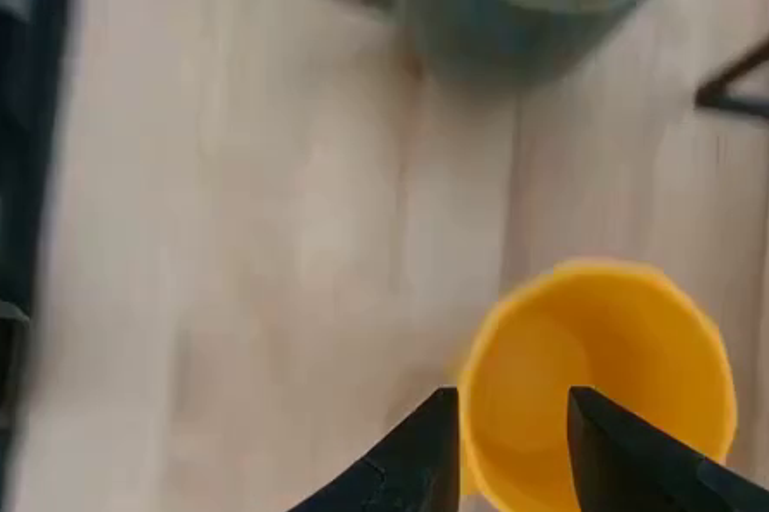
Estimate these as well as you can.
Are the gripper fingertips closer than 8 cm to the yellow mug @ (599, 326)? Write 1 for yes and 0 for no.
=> 0
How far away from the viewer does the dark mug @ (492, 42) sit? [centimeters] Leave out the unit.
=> 18.4
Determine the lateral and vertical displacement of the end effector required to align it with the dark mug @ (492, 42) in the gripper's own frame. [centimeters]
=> 0.3 to the left / 7.3 up
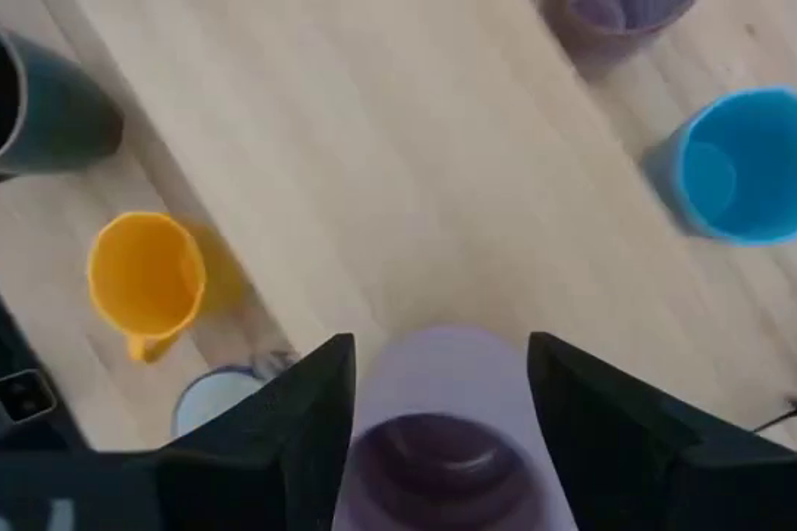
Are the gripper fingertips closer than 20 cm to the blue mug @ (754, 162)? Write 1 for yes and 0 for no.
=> 0
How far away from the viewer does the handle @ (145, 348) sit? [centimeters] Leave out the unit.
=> 35.1
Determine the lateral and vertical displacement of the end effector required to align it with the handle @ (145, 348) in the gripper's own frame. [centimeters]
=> 19.9 to the left / 12.4 down
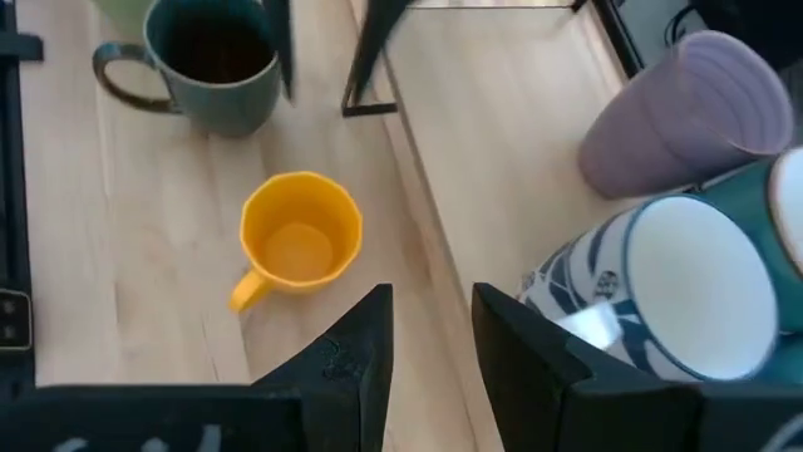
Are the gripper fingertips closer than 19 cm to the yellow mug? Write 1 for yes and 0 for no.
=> 0
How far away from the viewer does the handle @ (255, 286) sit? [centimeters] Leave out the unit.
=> 29.0
